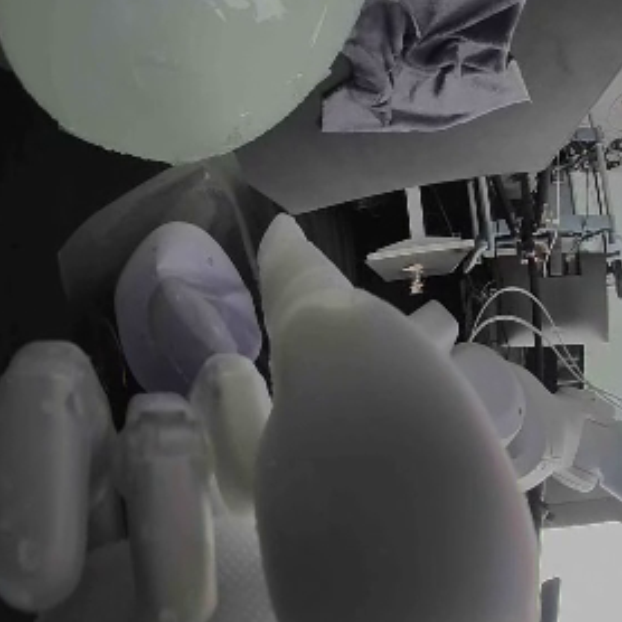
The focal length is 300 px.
1. Tell me how much more distant the point at column 318, row 162 is than the point at column 265, row 54.
16.9 inches.
2. Tell me how much more distant the point at column 291, row 175 is than the point at column 459, row 83.
9.2 inches.
3. Tell me how much more distant the point at column 412, row 81 is than the point at column 213, row 144.
8.1 inches.
4. Please give distance of the point at column 318, row 162 from the point at column 291, row 175.
2.4 inches.
5. Work out how far the point at column 426, row 50 is from the camera's viewpoint.
10.8 inches.
